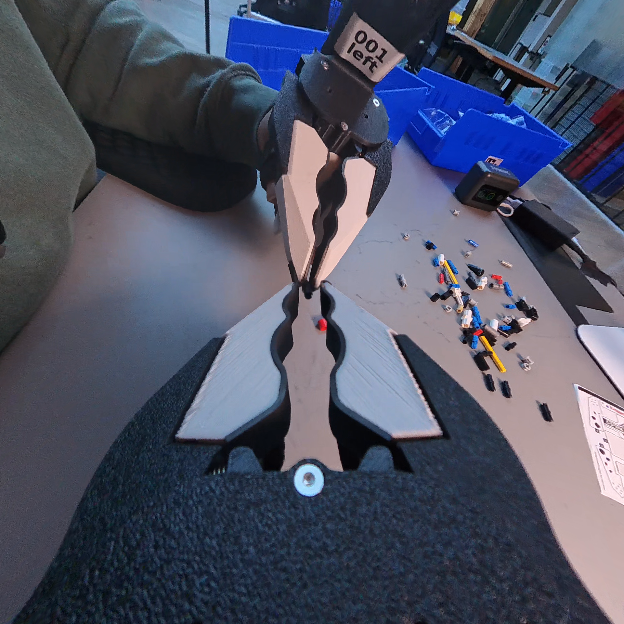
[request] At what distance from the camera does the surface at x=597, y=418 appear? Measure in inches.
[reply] approximately 10.2in
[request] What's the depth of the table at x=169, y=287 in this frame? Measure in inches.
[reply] approximately 8.3in
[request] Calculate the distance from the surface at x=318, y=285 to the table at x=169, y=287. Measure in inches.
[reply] approximately 5.1in
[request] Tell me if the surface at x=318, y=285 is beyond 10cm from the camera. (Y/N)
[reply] Y
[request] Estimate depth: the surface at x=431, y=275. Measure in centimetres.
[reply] approximately 32.0cm
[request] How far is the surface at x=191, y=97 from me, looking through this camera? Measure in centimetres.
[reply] approximately 24.9cm
